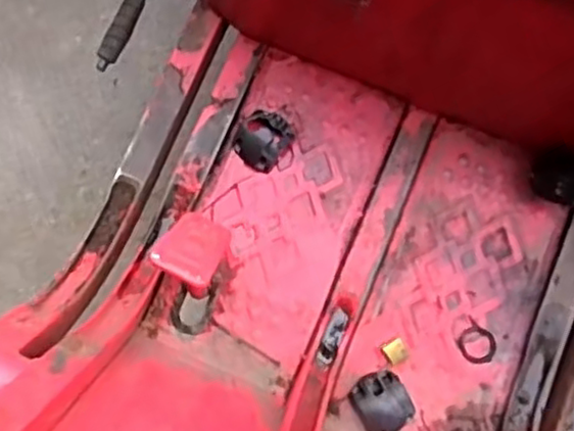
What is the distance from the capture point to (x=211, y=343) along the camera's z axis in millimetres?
804

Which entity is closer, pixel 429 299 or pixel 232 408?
pixel 232 408

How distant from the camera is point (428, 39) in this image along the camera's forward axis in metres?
0.839

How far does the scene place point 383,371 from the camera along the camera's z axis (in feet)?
2.665

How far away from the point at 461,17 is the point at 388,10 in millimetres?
88

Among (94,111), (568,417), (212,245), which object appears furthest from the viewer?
(94,111)

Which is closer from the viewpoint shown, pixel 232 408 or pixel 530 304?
pixel 232 408

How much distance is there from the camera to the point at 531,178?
818 millimetres

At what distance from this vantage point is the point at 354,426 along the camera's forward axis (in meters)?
0.800

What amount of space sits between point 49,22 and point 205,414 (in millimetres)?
664

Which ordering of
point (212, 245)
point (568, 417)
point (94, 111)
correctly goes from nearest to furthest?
point (212, 245), point (568, 417), point (94, 111)

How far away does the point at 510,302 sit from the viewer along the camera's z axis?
0.837 meters

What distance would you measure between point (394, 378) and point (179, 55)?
445 millimetres

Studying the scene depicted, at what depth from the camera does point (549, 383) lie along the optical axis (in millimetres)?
824

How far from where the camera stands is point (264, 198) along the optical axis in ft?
2.725

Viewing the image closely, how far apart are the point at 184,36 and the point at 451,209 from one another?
376 millimetres

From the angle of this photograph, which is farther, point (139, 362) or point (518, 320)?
point (518, 320)

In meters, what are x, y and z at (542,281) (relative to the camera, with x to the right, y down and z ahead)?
(0.294, 0.076, 0.840)

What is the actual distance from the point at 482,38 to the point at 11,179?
2.265 ft

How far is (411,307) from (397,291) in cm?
2.4

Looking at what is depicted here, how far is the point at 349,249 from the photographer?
0.829m

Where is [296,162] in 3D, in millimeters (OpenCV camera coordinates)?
(11, -62, 836)

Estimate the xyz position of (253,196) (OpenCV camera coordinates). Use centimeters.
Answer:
(-3.9, -2.2, 82.8)
